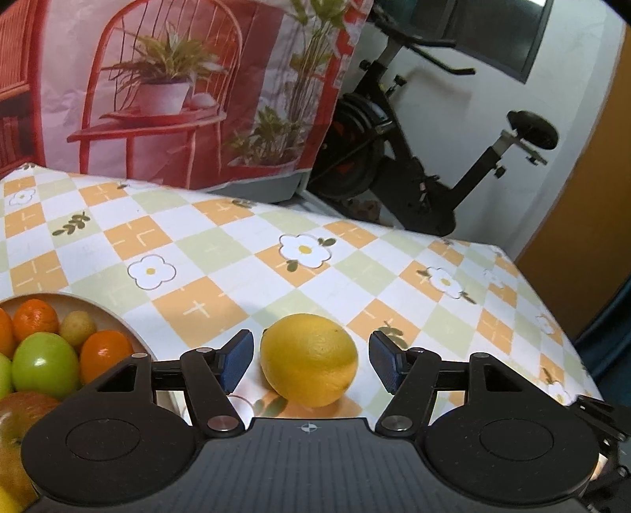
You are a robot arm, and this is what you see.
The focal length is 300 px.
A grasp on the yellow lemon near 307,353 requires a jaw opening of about 2.3 inches.
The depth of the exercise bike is 48.0 inches.
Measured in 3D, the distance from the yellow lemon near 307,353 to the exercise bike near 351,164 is 46.7 inches.
